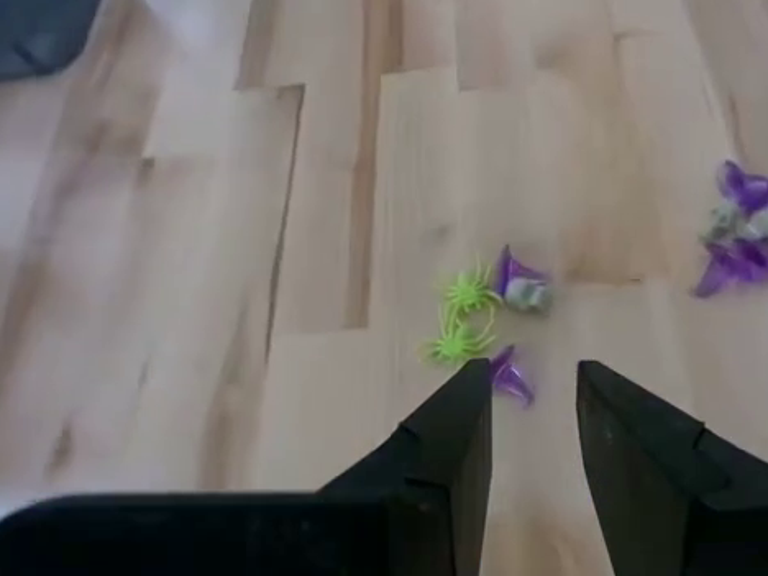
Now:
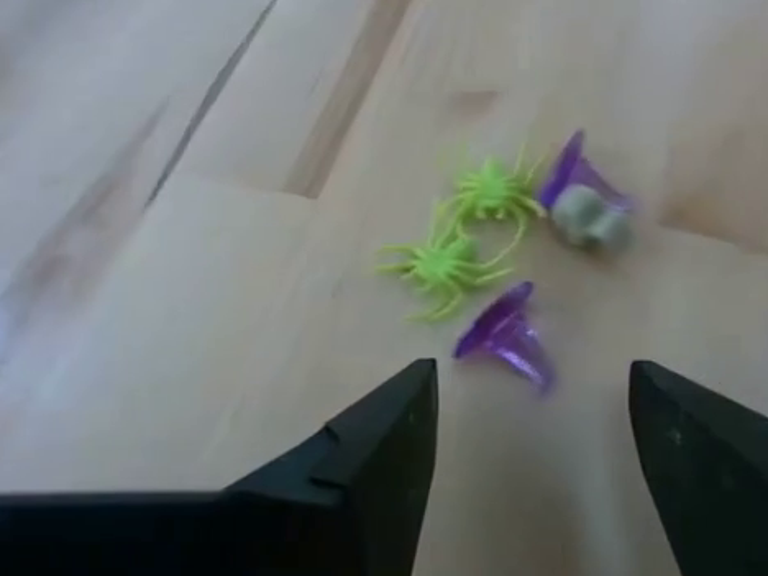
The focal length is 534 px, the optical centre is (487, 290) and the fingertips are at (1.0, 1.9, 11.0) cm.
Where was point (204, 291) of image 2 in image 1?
[324, 400]
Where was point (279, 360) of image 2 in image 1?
[384, 426]
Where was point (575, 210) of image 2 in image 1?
[518, 293]
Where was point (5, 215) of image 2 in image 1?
[181, 393]
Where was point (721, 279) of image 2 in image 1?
[607, 305]
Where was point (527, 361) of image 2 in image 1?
[518, 388]
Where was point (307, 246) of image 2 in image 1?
[374, 357]
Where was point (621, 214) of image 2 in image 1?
[543, 287]
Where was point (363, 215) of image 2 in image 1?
[399, 329]
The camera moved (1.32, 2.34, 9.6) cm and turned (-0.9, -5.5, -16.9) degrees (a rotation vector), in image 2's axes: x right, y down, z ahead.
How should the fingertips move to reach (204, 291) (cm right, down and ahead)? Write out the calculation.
Match in image 1: (324, 400)
Lens distortion: small
Without the rotation = (324, 400) rotated by (0.9, 5.5, 16.9) degrees = (355, 345)
Disparity in x = 355 - 204 = 151 px
Pixels from centre = 355 - 487 = -132 px
Depth = (focal length * move right - pixels from centre * move ahead) / disparity = (534 * 1.32 - (-132) * 9.6) / 151 = (704.88 - (-1267.2)) / 151 = 1972.08 / 151 = 13.1 cm
Right of the camera = (x - centre x) * depth / focal length = (204 - 487) * 13.1 / 534 = -6.9 cm
Down from the camera = (y - centre y) * depth / focal length = (291 - 290) * 13.1 / 534 = 0.0 cm
From the fingertips = (right, down, depth) - fingertips = (-6.9, 0.0, 13.1) - (1.0, 1.9, 11.0) = (-7.9, -1.9, 2.1) cm
Between the fingers? no
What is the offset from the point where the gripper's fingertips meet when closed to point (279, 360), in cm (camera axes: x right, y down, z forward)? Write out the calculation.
Match in image 1: (384, 426)
Lens distortion: small
Without the rotation = (384, 426) rotated by (0.9, 5.5, 16.9) degrees = (403, 387)
Disparity in x = 403 - 279 = 124 px
Pixels from centre = 403 - 487 = -84 px
Depth = (focal length * move right - pixels from centre * move ahead) / disparity = (534 * 1.32 - (-84) * 9.6) / 124 = (704.88 - (-806.4)) / 124 = 1511.28 / 124 = 12.2 cm
Right of the camera = (x - centre x) * depth / focal length = (279 - 487) * 12.2 / 534 = -4.8 cm
Down from the camera = (y - centre y) * depth / focal length = (360 - 290) * 12.2 / 534 = 1.6 cm
From the fingertips = (right, down, depth) - fingertips = (-4.8, 1.6, 12.2) - (1.0, 1.9, 11.0) = (-5.8, -0.3, 1.2) cm
Between the fingers? no
